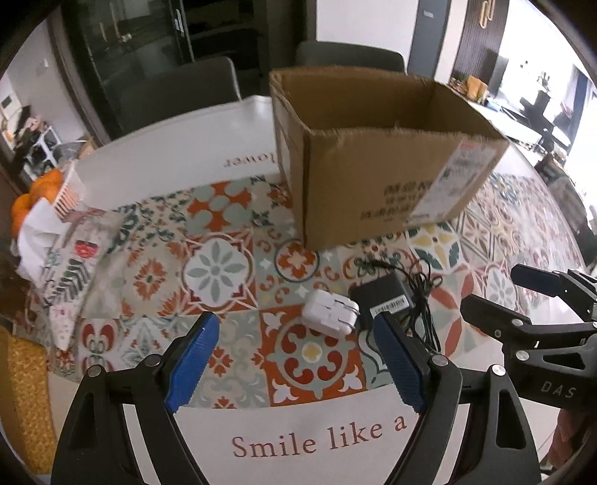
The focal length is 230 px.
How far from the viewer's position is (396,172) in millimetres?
163

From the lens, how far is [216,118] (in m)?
0.419

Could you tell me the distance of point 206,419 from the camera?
0.173m

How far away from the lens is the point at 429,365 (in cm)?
6.9

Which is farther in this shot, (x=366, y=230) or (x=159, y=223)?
(x=159, y=223)

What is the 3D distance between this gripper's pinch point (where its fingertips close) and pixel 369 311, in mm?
96

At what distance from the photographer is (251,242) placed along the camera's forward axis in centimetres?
26.6

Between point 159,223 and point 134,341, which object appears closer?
point 134,341

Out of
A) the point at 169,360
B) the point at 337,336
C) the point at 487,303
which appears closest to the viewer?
the point at 169,360

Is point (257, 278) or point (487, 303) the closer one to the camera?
point (487, 303)

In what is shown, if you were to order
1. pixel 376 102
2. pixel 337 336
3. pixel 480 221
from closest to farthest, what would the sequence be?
1. pixel 337 336
2. pixel 376 102
3. pixel 480 221

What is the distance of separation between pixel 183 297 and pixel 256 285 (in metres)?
0.087

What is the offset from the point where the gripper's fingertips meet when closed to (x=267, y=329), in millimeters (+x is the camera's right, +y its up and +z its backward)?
(-28, -41, -88)

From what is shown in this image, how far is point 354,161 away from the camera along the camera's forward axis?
0.481 feet

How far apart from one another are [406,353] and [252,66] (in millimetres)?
3433

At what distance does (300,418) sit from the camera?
0.176 metres

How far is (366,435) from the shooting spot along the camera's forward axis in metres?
0.164

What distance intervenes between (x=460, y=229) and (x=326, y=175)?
248 mm

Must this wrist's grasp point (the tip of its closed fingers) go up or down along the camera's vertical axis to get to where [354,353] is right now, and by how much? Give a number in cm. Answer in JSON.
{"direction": "down", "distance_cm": 6.3}

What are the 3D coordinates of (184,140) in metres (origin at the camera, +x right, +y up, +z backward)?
(-0.226, 0.230, -0.385)

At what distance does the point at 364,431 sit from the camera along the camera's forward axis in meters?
0.166

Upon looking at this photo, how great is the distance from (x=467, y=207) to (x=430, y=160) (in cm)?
21.7

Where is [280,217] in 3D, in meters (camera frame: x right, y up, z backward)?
(-0.020, 0.045, -0.283)

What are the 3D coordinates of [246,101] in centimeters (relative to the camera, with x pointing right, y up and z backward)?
(-11.6, 35.9, -44.5)

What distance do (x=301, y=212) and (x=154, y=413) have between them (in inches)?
7.14

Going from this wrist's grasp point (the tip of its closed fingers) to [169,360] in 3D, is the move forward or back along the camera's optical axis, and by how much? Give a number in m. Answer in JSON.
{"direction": "back", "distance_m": 0.057}

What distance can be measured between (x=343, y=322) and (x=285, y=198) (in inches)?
7.19
